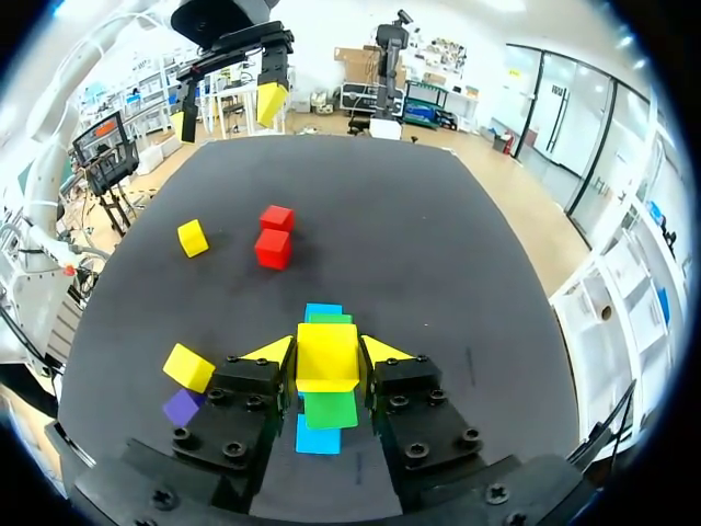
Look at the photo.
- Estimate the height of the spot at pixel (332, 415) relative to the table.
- 6.1 centimetres
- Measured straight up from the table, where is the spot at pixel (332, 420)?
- 6.1 centimetres
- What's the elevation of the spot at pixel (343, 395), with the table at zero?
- 6.1 centimetres
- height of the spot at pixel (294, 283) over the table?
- 0.0 centimetres
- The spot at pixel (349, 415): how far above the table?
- 6.1 centimetres
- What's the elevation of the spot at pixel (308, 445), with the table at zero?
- 3.1 centimetres
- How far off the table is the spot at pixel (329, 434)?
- 3.2 centimetres
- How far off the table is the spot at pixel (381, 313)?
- 0.0 centimetres
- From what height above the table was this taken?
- 20.3 centimetres
